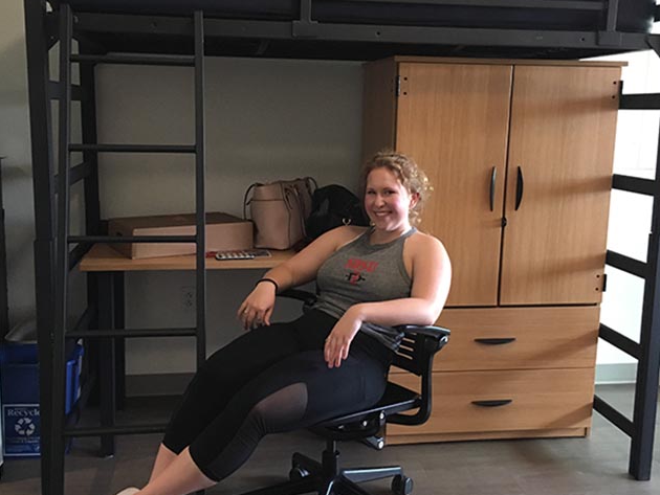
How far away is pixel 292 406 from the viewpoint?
6.71ft

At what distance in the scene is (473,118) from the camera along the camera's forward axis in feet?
9.29

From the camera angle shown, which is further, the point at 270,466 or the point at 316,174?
the point at 316,174

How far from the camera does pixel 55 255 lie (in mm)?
2376

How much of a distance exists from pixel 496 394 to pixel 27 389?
1842 mm

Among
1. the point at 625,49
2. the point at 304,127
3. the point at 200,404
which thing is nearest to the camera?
the point at 200,404

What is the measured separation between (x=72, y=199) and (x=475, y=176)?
1.73 metres

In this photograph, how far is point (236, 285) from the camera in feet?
11.3

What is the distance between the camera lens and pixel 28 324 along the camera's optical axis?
10.1ft

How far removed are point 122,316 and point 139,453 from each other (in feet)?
2.03

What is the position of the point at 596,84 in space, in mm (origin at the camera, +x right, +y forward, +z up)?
(1045, 2879, 641)

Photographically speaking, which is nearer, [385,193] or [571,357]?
[385,193]

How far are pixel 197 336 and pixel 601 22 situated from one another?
1.71 meters

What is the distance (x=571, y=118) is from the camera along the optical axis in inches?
114

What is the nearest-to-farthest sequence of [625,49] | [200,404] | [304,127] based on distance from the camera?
[200,404] → [625,49] → [304,127]

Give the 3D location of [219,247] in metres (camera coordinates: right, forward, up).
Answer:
(-0.44, 2.94, 0.00)

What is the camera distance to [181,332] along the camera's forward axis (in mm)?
2308

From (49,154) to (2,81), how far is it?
3.19 ft

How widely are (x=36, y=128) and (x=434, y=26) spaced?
1326mm

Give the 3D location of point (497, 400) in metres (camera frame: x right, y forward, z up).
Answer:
(0.69, 3.04, -0.63)

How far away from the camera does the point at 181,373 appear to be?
350cm

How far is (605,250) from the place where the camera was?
3002mm

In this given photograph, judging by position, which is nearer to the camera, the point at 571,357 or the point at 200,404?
the point at 200,404
